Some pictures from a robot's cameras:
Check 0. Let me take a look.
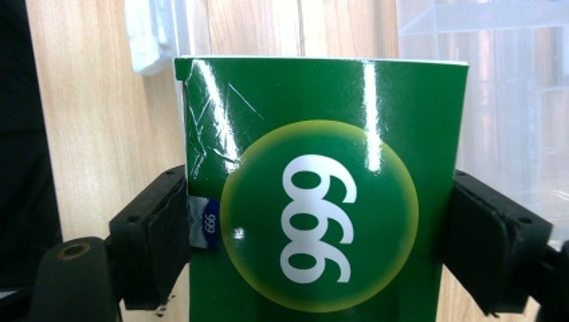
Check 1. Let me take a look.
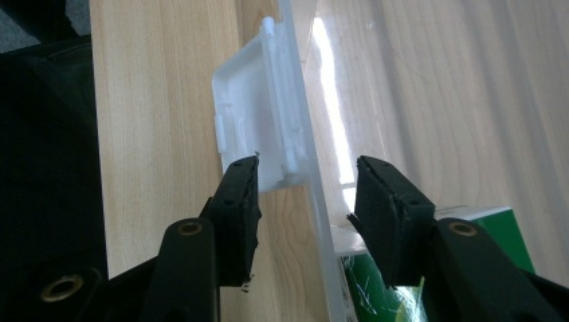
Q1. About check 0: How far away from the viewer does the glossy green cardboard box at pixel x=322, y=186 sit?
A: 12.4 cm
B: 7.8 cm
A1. B: 7.8 cm

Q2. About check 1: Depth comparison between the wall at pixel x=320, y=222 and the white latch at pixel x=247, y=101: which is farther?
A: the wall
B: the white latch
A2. B: the white latch

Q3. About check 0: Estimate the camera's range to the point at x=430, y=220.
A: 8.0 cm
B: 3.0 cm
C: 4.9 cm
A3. A: 8.0 cm

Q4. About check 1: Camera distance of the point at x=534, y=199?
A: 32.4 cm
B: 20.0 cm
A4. B: 20.0 cm

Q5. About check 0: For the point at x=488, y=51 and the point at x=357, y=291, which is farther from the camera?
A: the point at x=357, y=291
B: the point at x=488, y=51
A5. B: the point at x=488, y=51

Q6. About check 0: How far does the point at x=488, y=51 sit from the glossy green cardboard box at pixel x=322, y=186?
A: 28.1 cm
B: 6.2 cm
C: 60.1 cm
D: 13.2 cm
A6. A: 28.1 cm

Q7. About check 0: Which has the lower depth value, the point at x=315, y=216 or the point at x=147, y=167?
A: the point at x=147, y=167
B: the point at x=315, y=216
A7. B: the point at x=315, y=216

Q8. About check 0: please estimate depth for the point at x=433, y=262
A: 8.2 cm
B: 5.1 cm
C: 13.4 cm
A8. A: 8.2 cm

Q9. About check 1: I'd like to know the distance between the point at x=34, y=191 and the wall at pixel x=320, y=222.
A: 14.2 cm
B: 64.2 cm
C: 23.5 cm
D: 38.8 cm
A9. C: 23.5 cm

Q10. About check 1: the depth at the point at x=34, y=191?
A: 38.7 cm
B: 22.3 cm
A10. B: 22.3 cm

